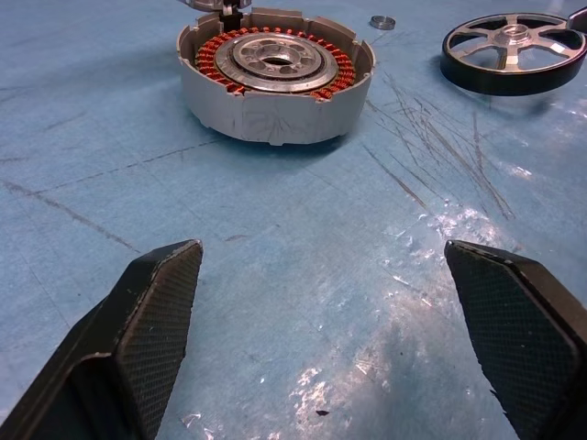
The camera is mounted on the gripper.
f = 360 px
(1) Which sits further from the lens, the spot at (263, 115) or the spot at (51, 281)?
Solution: The spot at (263, 115)
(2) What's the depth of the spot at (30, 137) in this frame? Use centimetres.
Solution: 15.3 centimeters
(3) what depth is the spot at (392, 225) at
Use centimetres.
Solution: 14.7 centimeters
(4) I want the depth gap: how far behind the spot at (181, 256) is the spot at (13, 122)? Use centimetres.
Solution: 6.9 centimeters
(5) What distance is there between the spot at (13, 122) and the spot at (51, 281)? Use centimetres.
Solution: 9.2 centimeters
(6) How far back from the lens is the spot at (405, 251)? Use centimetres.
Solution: 13.9 centimeters
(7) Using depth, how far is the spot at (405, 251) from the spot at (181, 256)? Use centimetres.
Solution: 8.7 centimeters
